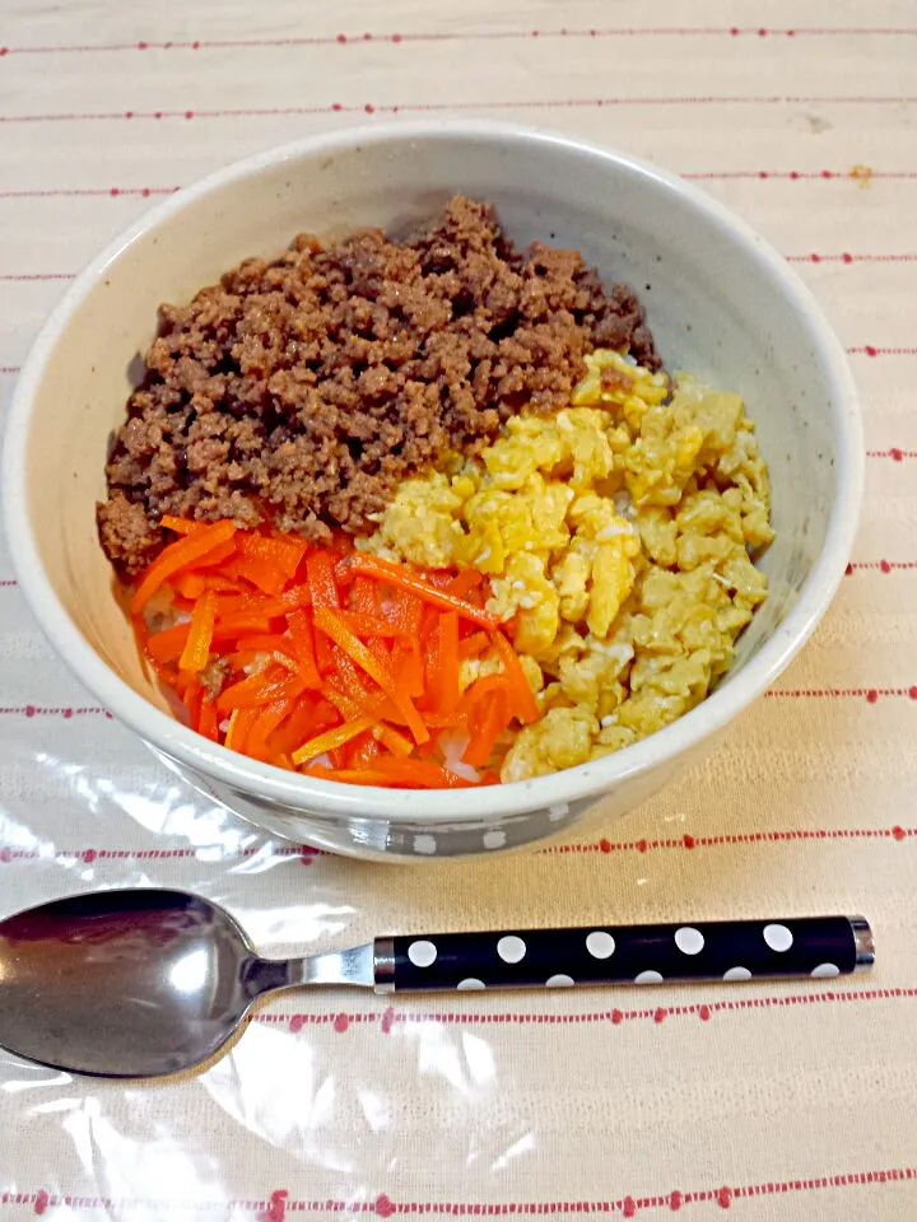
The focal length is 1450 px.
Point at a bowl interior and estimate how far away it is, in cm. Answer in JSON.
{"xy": [395, 195], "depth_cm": 29.1}
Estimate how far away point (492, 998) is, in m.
0.248
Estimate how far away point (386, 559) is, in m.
0.265
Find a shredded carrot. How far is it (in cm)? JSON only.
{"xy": [330, 654], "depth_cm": 25.8}
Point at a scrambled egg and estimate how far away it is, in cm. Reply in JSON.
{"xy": [603, 553], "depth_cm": 26.2}
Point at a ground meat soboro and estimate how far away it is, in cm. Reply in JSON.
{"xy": [350, 376], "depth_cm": 27.3}
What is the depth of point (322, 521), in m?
0.269
